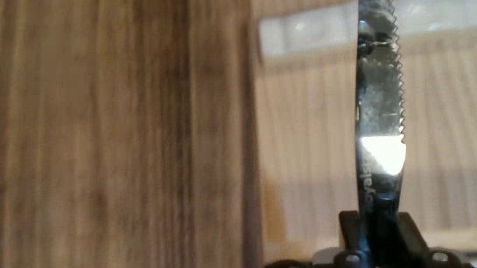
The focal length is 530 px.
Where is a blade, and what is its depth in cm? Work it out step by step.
Position in the image: (380, 129)
Edges: (356, 94), (402, 92)
Size in the image = √((402 - 356)² + (94 - 92)²) = 46 px
True size ≈ 1.4 cm
Distance = focal length × true size / size in the image = 530 × 1.4 / 46 = 16.1 cm
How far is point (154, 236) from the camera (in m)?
0.395
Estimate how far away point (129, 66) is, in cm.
42.7
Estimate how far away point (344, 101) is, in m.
0.518
